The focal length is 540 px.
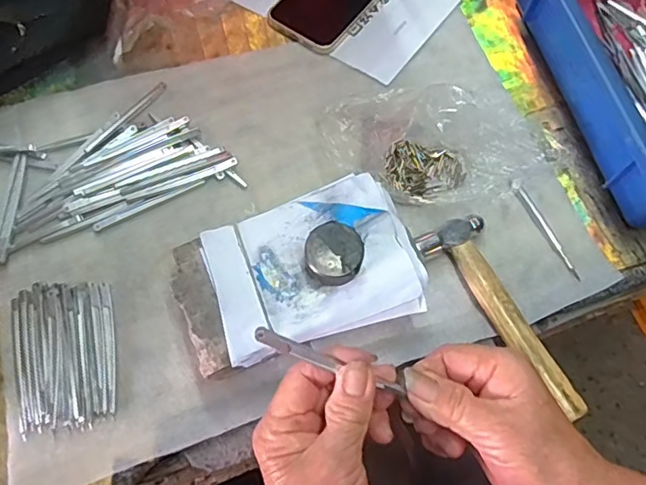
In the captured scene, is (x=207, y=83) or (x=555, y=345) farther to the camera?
(x=555, y=345)

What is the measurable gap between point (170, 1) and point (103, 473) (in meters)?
0.379

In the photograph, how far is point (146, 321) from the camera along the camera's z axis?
39.3 cm

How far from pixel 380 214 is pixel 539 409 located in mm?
158

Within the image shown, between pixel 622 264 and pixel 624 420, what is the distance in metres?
0.601

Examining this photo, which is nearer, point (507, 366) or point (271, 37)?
point (507, 366)

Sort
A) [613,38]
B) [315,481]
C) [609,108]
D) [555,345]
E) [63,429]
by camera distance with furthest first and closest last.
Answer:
[555,345] > [613,38] > [609,108] > [63,429] > [315,481]

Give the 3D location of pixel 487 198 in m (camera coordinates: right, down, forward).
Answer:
(0.132, -0.037, 0.429)

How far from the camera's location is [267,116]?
0.452 metres

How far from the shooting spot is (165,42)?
0.475 metres

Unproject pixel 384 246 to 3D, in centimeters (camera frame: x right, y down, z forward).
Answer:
(4.2, 0.1, 37.5)

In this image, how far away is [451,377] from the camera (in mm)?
305

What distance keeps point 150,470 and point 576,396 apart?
278 mm

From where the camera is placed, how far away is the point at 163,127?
1.439 ft

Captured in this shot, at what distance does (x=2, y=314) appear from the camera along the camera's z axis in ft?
1.274

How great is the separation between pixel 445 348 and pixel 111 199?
0.890 feet

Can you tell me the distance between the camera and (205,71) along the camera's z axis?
0.464 meters

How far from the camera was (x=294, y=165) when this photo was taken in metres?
0.439

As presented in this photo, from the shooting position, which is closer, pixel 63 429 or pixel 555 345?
pixel 63 429

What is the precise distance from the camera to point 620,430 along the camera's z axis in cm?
89.9

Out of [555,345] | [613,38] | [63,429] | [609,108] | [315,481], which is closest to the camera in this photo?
[315,481]

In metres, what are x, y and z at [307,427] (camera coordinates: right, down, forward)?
(-0.008, 0.094, 0.290)

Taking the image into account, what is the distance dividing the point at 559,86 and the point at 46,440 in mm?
487
